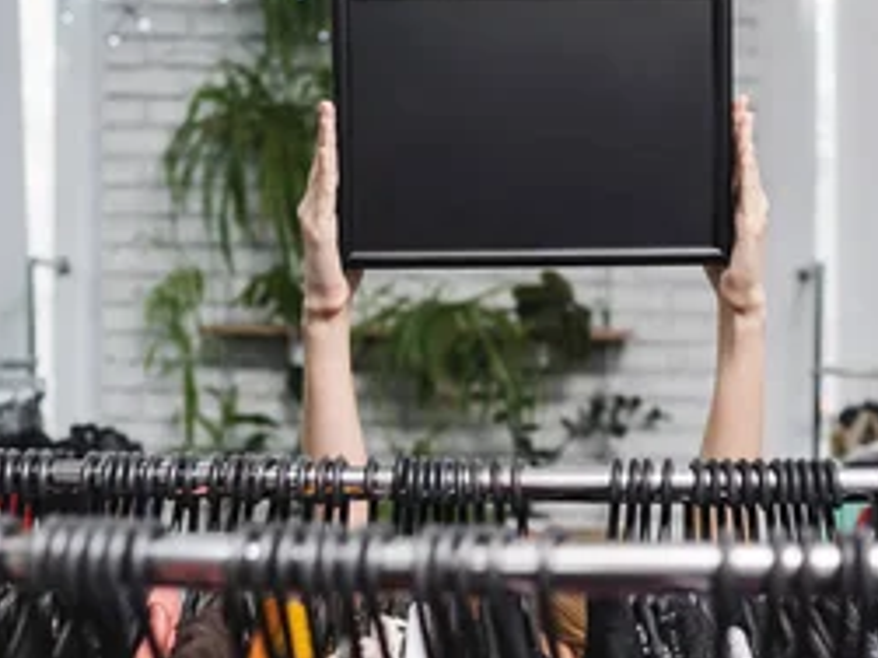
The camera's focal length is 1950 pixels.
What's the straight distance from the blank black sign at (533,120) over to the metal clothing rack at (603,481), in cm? 40.2 cm
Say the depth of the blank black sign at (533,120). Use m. 1.966 m
